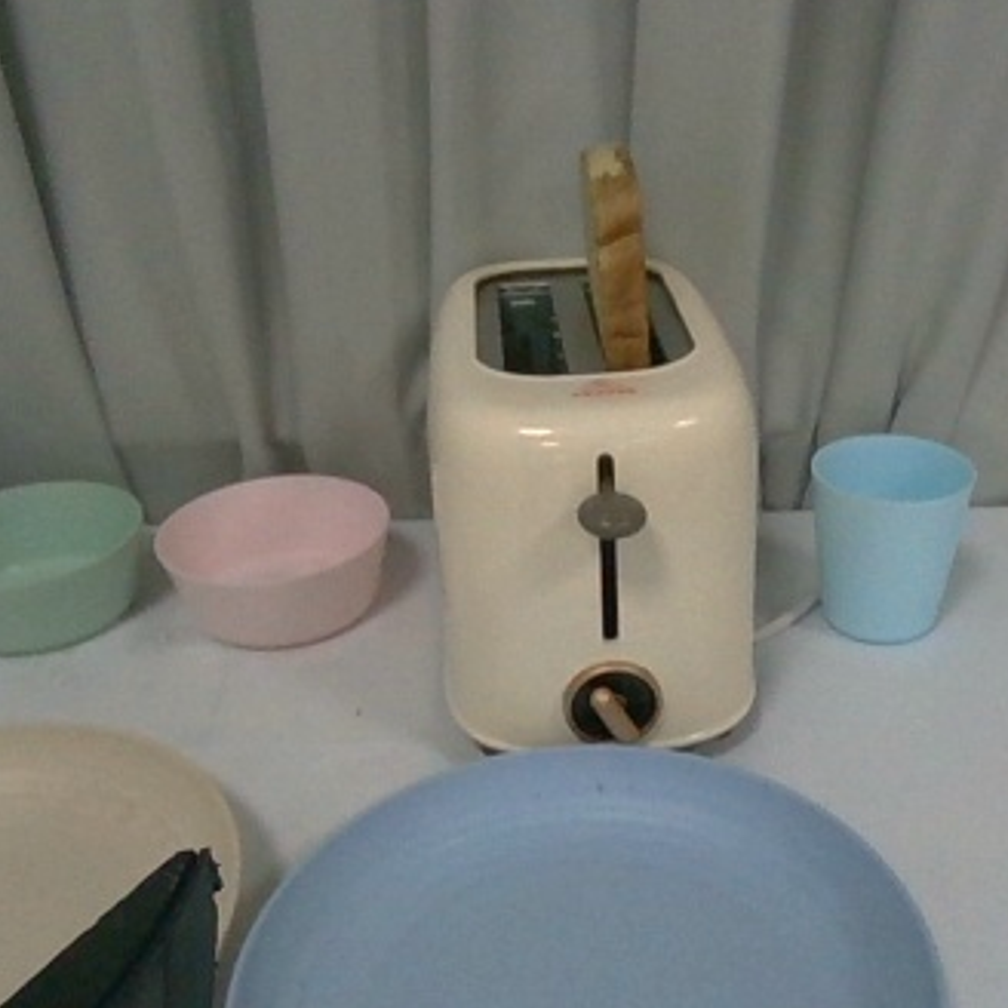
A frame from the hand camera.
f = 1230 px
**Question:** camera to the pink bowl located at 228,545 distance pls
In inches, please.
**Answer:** 25.9 in.

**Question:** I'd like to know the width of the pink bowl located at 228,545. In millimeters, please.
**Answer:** 110 mm.

